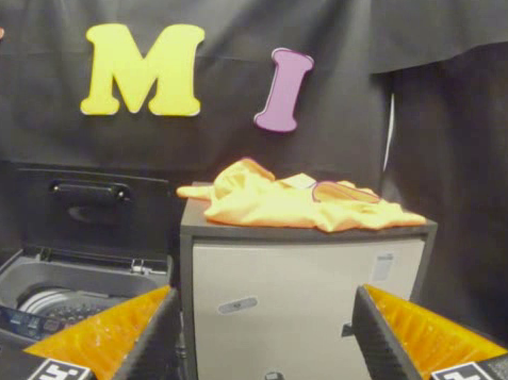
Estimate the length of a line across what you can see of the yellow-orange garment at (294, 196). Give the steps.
Real size ~ 37.3 cm
Edge pixels: (181, 187), (395, 204)
Size in pixels = sqrt((395 - 181)**2 + (204 - 187)**2) = 215 px
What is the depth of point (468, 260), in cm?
77.2
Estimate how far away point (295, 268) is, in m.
0.457
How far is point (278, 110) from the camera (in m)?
1.078
